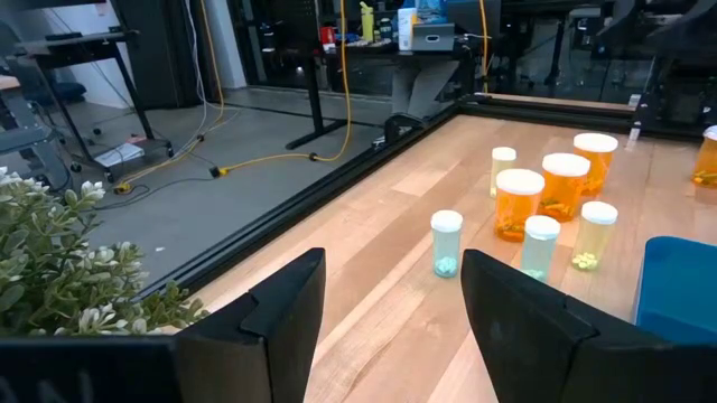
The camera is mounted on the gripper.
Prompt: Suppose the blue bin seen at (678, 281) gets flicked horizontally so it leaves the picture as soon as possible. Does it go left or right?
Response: right

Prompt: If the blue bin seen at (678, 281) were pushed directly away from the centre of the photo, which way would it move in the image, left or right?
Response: right

